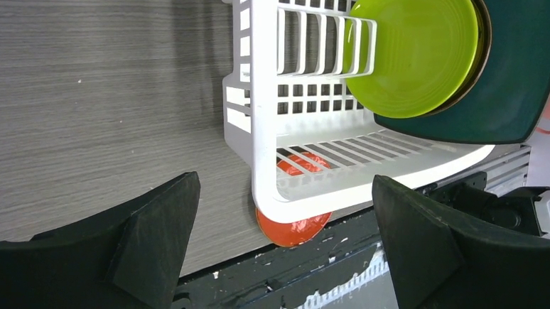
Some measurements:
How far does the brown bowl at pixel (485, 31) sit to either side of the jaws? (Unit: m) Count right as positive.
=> 0.187
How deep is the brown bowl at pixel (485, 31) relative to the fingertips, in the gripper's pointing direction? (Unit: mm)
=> 177
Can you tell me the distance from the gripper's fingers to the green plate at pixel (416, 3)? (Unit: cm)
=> 25.6
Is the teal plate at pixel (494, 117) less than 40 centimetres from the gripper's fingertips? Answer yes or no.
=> yes
